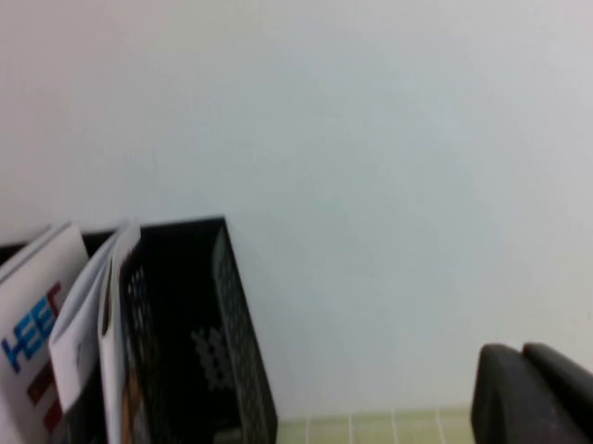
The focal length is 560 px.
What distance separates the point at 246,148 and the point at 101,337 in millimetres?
199

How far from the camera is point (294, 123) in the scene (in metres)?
0.471

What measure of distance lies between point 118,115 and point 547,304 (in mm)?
433

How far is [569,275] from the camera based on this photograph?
1.727 ft

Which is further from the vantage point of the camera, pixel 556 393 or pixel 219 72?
pixel 219 72

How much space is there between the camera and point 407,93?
455 mm

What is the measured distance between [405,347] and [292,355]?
11.7 cm

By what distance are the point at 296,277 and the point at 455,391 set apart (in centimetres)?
22.0

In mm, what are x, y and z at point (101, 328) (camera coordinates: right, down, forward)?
(-127, 68, 382)

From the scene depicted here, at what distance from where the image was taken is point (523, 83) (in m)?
0.447

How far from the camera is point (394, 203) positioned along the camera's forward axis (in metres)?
0.500

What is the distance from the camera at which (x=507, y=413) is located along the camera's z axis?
9.0cm

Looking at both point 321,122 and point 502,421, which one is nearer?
point 502,421

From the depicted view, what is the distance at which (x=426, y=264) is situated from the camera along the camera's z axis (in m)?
0.528

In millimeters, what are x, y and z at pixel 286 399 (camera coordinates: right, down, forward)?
(-3, 189, 618)

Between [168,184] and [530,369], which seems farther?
[168,184]

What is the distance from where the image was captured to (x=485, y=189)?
49.0cm

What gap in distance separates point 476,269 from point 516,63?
19.0 cm

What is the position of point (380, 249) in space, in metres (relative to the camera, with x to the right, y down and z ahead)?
(0.085, 0.020, 0.523)

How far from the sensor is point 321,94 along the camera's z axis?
1.505 feet

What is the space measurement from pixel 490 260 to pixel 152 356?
1.035ft
